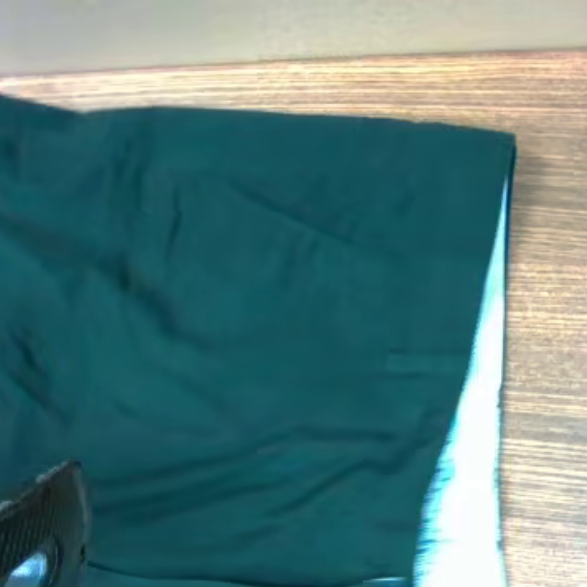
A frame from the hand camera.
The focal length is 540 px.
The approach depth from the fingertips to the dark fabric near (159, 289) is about 220 millimeters.
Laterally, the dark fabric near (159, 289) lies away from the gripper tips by 120 millimeters to the left.
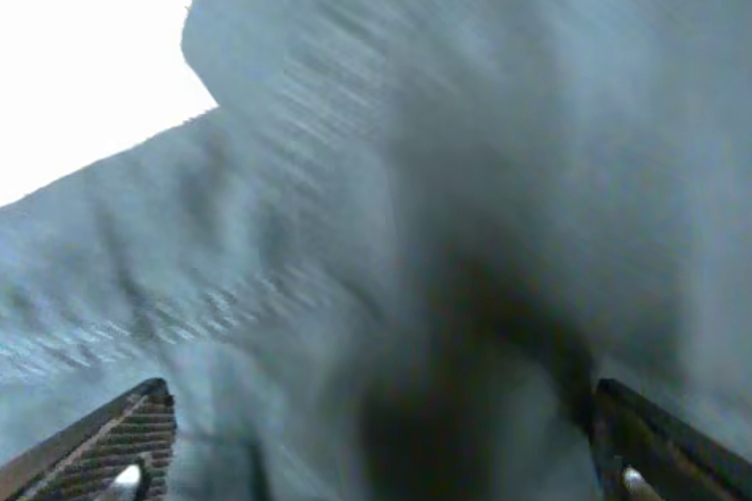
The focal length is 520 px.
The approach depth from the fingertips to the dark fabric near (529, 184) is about 35 millimeters.
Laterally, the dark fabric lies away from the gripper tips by 32 millimeters to the right.
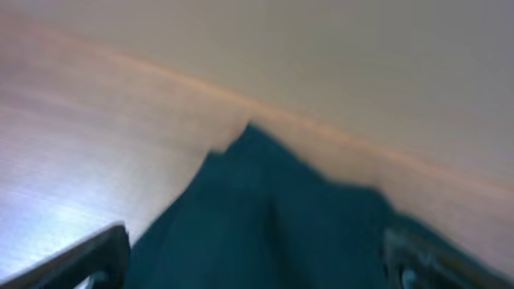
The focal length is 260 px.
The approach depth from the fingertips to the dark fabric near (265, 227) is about 104 millimeters.
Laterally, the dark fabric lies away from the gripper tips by 7 millimeters to the right.
